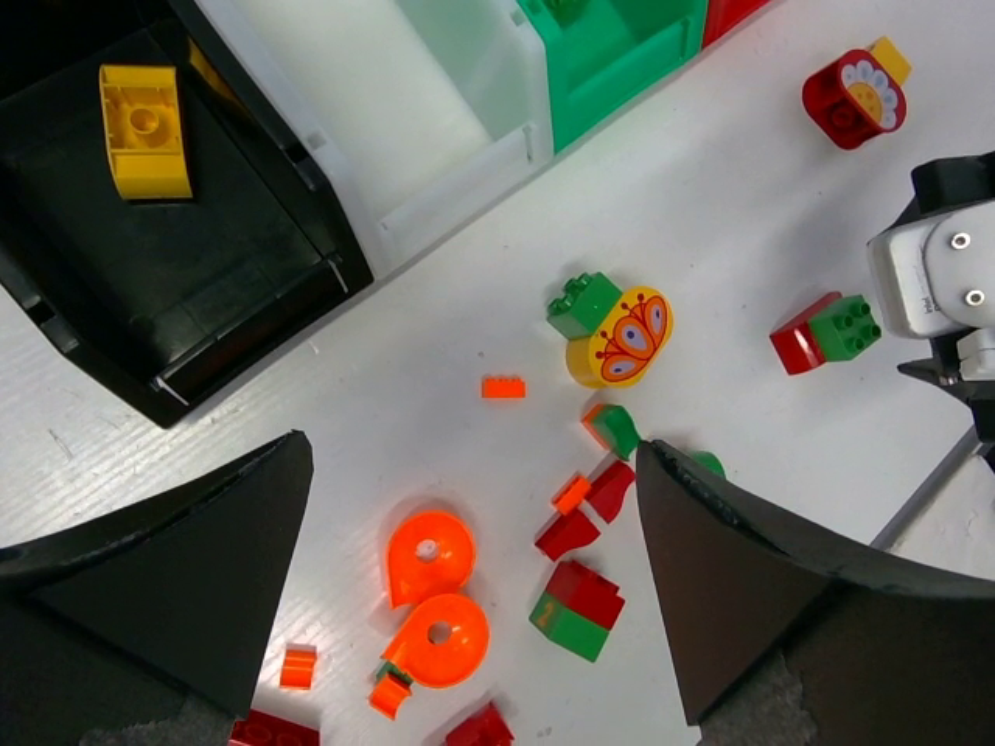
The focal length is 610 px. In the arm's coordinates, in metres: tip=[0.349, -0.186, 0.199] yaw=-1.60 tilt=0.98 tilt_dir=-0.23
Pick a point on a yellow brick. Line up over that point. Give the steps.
Yellow brick: at (145, 129)
Spot straight below the gripper: (388, 433)
Gap right in the image: about -0.119 m
Gap up in the image: about 0.142 m
Image right, in the arm's axes = (cos(yaw), sin(yaw)) = (cos(-1.60), sin(-1.60)) = (-0.029, -1.000)
Image up, in the arm's axes = (-sin(yaw), cos(yaw)) = (1.000, -0.029)
Move = gap right * image right + gap up * image up = -0.119 * (-0.029, -1.000) + 0.142 * (1.000, -0.029) = (0.145, 0.115) m
Target = tip + move = (0.349, -0.186) + (0.145, 0.115) = (0.494, -0.071) m
Length of the move = sqrt(0.145^2 + 0.115^2) = 0.185 m
Lined up before the move (within 0.02 m)? 0.185 >= 0.02, so no
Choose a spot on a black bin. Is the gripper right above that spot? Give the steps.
Black bin: at (188, 264)
Spot straight below the gripper: (388, 433)
Gap right in the image: about -0.102 m
Gap up in the image: about 0.083 m
Image right, in the arm's axes = (cos(yaw), sin(yaw)) = (cos(-1.60), sin(-1.60)) = (-0.029, -1.000)
Image up, in the arm's axes = (-sin(yaw), cos(yaw)) = (1.000, -0.029)
Move = gap right * image right + gap up * image up = -0.102 * (-0.029, -1.000) + 0.083 * (1.000, -0.029) = (0.086, 0.100) m
Target = tip + move = (0.349, -0.186) + (0.086, 0.100) = (0.435, -0.086) m
Length of the move = sqrt(0.086^2 + 0.100^2) = 0.132 m
Lined up (within 0.02 m)? 0.132 >= 0.02, so no
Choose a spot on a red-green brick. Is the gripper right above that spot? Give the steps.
Red-green brick: at (579, 610)
Spot straight below the gripper: (388, 433)
Gap right in the image: about 0.103 m
Gap up in the image: about -0.095 m
Image right, in the arm's axes = (cos(yaw), sin(yaw)) = (cos(-1.60), sin(-1.60)) = (-0.029, -1.000)
Image up, in the arm's axes = (-sin(yaw), cos(yaw)) = (1.000, -0.029)
Move = gap right * image right + gap up * image up = 0.103 * (-0.029, -1.000) + (-0.095) * (1.000, -0.029) = (-0.098, -0.100) m
Target = tip + move = (0.349, -0.186) + (-0.098, -0.100) = (0.251, -0.286) m
Length of the move = sqrt((-0.098)^2 + (-0.100)^2) = 0.140 m
Lined up (within 0.02 m)? 0.140 >= 0.02, so no
